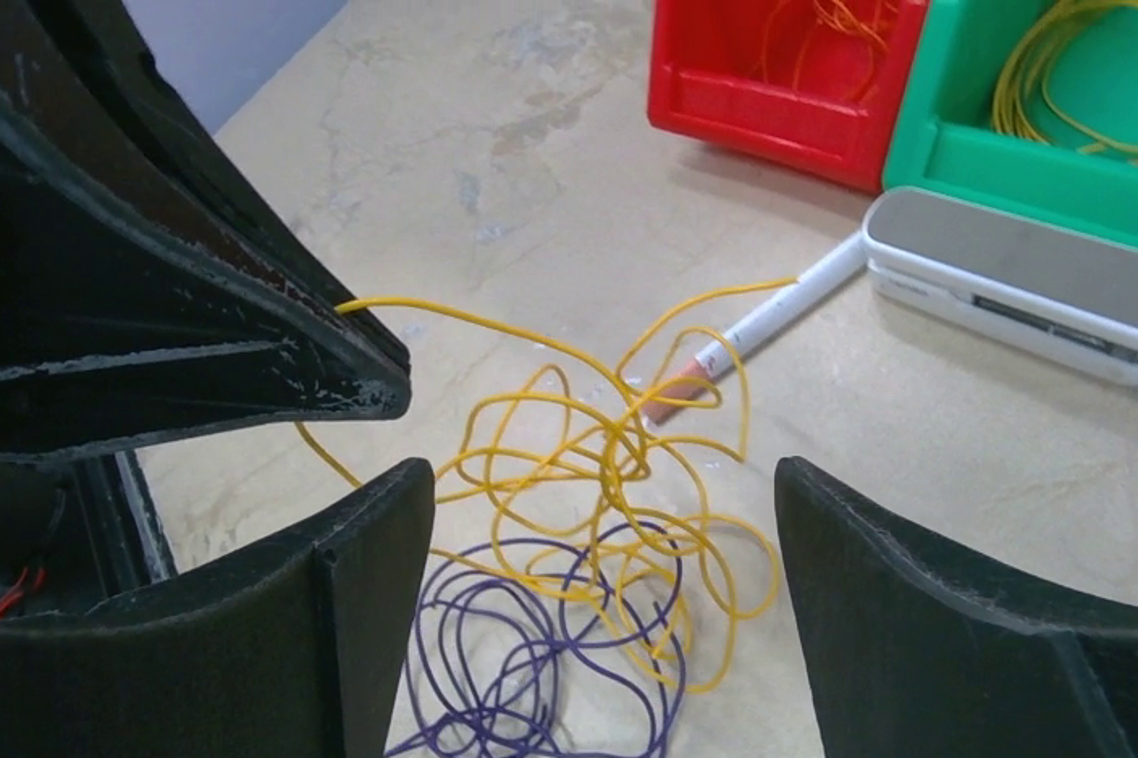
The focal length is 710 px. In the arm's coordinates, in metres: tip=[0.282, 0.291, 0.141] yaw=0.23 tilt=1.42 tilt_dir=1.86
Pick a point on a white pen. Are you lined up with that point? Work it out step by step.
White pen: pixel (836, 267)
Spot straight below the gripper: (746, 602)
Offset right in the picture ~ 0.053 m
Offset up in the picture ~ 0.125 m
Picture right, in the arm's axes = (cos(yaw), sin(yaw)) = (cos(0.23), sin(0.23)) = (0.974, 0.228)
Picture up, in the arm's axes = (-sin(yaw), cos(yaw)) = (-0.228, 0.974)
Move = offset right * picture right + offset up * picture up = 0.053 * (0.974, 0.228) + 0.125 * (-0.228, 0.974) = (0.023, 0.134) m
Target = tip + move = (0.282, 0.291) + (0.023, 0.134) = (0.305, 0.425) m
Length of the move = sqrt(0.023**2 + 0.134**2) = 0.136 m
Lined up (within 0.02 m)? 0.136 >= 0.02, so no
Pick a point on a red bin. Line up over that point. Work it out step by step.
Red bin: pixel (750, 101)
Spot straight below the gripper: (746, 602)
Offset right in the picture ~ 0.033 m
Offset up in the picture ~ 0.196 m
Picture right, in the arm's axes = (cos(yaw), sin(yaw)) = (cos(0.23), sin(0.23)) = (0.974, 0.228)
Picture up, in the arm's axes = (-sin(yaw), cos(yaw)) = (-0.228, 0.974)
Move = offset right * picture right + offset up * picture up = 0.033 * (0.974, 0.228) + 0.196 * (-0.228, 0.974) = (-0.013, 0.198) m
Target = tip + move = (0.282, 0.291) + (-0.013, 0.198) = (0.269, 0.489) m
Length of the move = sqrt((-0.013)**2 + 0.198**2) = 0.198 m
Already lined up (within 0.02 m)? 0.198 >= 0.02, so no
